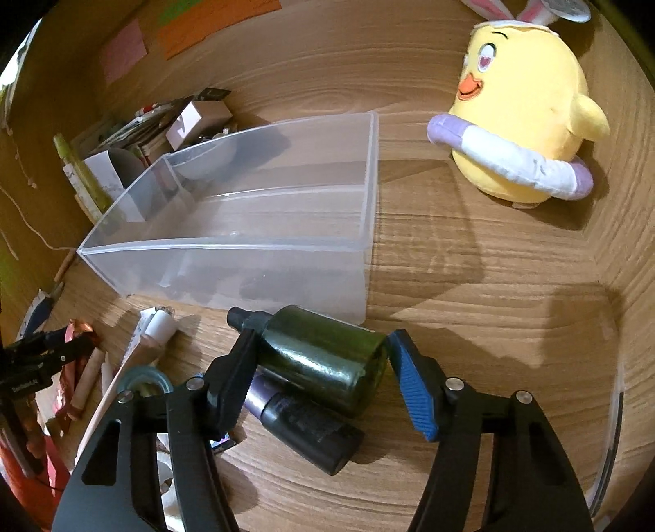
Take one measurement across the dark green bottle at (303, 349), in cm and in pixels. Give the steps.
Physical span ≈ 3.4 cm
Endpoints: (292, 384), (315, 313)
Span in the image = sqrt((315 - 292)^2 + (384 - 313)^2) = 75 px
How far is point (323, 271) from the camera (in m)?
0.110
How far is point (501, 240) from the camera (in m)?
0.163
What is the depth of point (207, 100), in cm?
26.5
